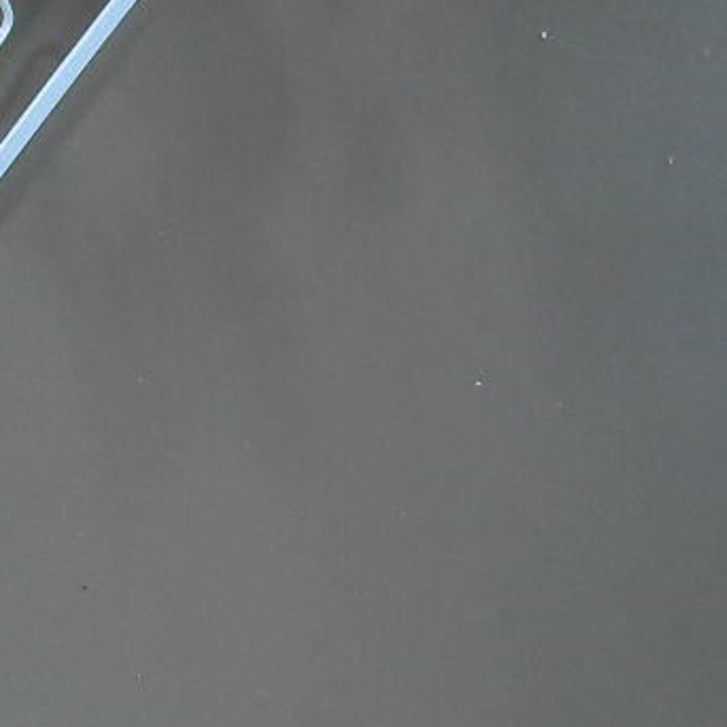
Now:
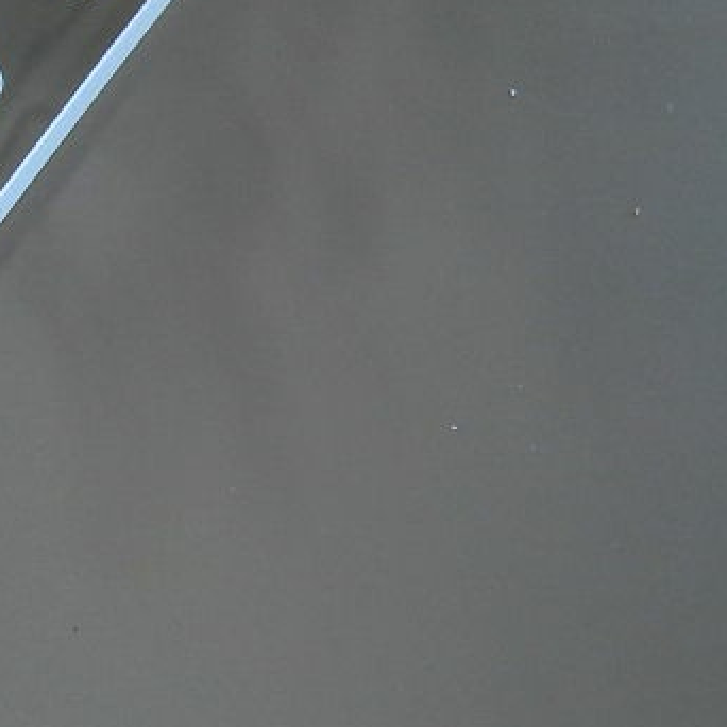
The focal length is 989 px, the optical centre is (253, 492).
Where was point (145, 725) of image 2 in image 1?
[155, 687]
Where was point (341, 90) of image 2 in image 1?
[365, 30]
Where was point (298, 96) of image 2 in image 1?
[321, 36]
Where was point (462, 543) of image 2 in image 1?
[485, 503]
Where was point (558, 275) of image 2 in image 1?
[588, 226]
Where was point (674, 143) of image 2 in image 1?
[711, 90]
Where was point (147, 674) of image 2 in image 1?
[158, 635]
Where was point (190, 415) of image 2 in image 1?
[204, 368]
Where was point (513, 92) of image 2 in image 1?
[544, 35]
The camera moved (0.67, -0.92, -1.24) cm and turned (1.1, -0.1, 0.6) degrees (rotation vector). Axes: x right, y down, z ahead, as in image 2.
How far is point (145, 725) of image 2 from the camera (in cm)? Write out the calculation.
Match in image 1: (155, 687)
Lens distortion: small
With the camera's turn undone = (155, 687) rotated by (-1.1, 0.1, -0.6) degrees = (159, 708)
Disparity in y = 708 − 725 = -17 px
Pixels from centre = 708 − 492 = 216 px
Depth = (focal length × move down − pixels from centre × move ahead) / disparity = (989 × (-0.92) − 216 × (-1.24)) / (-17) = (-909.88 − (-267.84)) / (-17) = -642.04 / (-17) = 37.8 cm
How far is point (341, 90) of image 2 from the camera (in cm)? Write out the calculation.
Match in image 1: (365, 30)
Lens distortion: small
With the camera's turn undone = (365, 30) rotated by (-1.1, 0.1, -0.6) degrees = (361, 52)
Disparity in y = 52 − 90 = -38 px
Pixels from centre = 52 − 492 = -440 px
Depth = (focal length × move down − pixels from centre × move ahead) / disparity = (989 × (-0.92) − (-440) × (-1.24)) / (-38) = (-909.88 − 545.6) / (-38) = -1455.48 / (-38) = 38.3 cm
